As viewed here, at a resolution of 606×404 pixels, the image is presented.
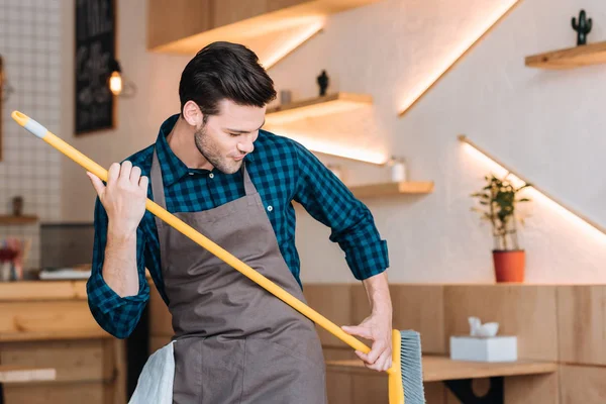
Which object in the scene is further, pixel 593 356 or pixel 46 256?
pixel 46 256

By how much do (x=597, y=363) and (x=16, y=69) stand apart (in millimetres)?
4637

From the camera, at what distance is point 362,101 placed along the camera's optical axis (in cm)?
396

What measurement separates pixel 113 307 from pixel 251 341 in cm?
26

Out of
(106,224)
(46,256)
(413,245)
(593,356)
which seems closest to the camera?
(106,224)

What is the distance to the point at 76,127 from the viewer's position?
6211 millimetres

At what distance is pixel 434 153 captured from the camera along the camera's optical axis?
3.69 meters

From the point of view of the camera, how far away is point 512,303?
3160mm

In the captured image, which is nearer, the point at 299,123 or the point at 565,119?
the point at 565,119

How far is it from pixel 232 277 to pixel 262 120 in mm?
303

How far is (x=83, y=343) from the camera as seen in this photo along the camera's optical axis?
15.1 feet

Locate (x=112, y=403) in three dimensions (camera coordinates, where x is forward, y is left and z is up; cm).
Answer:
(464, 94, -99)

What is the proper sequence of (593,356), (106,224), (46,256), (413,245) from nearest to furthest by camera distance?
1. (106,224)
2. (593,356)
3. (413,245)
4. (46,256)

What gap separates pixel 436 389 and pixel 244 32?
79.6 inches

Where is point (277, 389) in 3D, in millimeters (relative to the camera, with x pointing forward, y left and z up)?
(1743, 48, -348)

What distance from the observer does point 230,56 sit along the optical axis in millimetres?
1730

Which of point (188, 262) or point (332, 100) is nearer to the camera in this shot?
point (188, 262)

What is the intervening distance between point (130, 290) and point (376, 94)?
246 cm

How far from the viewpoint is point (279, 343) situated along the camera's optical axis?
177 cm

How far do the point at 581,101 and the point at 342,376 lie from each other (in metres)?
1.52

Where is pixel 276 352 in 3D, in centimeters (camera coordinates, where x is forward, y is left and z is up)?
(176, 5, -28)

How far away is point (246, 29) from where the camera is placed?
14.8 feet

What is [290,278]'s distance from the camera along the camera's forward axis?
1851 millimetres
